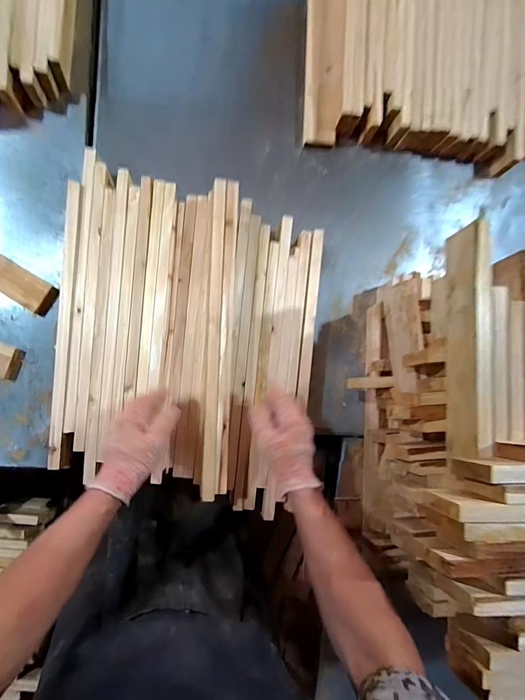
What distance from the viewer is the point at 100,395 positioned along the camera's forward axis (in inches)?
22.68

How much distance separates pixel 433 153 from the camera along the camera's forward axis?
80.7 cm

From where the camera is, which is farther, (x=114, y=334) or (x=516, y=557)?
(x=114, y=334)

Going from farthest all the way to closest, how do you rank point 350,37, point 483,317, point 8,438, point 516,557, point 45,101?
1. point 350,37
2. point 45,101
3. point 8,438
4. point 483,317
5. point 516,557

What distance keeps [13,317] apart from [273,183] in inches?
21.18

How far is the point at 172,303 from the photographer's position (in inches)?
24.54

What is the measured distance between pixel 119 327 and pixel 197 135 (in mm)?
400

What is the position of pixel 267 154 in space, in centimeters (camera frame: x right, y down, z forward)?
(0.3, -36.2, 74.3)

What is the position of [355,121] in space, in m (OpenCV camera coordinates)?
(0.168, -0.416, 0.750)

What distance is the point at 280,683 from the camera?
0.304 m

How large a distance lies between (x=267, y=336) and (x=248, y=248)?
157 millimetres

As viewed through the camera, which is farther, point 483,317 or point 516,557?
point 483,317

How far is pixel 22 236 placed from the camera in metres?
0.642

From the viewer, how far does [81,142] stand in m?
0.686

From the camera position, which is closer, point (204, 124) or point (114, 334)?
point (114, 334)

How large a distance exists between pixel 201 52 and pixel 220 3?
10.9 cm

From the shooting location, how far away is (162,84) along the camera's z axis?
0.725 metres

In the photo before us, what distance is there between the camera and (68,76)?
685 mm

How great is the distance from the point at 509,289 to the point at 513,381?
0.364 feet

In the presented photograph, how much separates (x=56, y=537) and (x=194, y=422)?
0.900ft

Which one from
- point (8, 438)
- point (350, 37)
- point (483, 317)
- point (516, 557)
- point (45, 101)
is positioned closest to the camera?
point (516, 557)

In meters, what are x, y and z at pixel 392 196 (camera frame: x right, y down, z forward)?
(0.254, -0.296, 0.791)

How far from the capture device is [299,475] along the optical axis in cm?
49.2
